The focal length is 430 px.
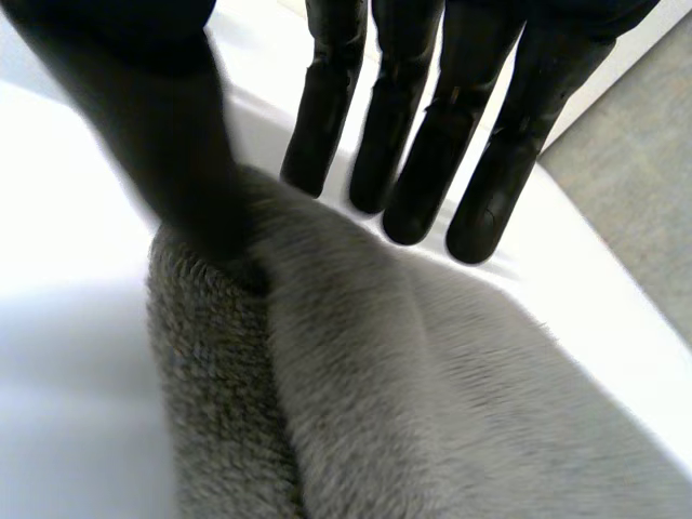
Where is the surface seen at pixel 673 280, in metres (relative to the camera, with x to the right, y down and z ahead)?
(0.470, 0.035, 0.600)

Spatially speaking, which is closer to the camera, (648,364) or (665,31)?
(648,364)

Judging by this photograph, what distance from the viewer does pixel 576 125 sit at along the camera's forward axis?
2.606ft

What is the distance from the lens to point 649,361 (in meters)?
0.438

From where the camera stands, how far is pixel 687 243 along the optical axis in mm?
597

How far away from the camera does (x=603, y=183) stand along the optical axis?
723 mm

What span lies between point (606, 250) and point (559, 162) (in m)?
0.224

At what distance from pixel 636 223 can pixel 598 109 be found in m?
0.238

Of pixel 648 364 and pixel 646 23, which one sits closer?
pixel 648 364

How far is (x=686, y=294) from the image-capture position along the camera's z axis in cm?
58.3

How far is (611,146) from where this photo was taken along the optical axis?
729 mm

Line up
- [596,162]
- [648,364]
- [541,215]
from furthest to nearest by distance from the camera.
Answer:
[596,162], [541,215], [648,364]

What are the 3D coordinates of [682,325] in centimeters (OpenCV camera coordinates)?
(46.4, 9.5, 57.4)

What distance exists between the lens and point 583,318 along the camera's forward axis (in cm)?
41.2

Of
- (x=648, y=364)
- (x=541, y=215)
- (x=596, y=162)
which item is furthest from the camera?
(x=596, y=162)

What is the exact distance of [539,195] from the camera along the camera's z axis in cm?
64.9

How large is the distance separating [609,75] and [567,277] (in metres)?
0.477

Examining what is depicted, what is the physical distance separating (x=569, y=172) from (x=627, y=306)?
13.61 inches

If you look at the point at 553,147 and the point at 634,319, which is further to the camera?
the point at 553,147

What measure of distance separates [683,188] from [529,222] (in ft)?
0.975

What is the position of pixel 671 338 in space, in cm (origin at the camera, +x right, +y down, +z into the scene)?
(42.4, 10.7, 54.2)

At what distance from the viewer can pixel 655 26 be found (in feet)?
2.228
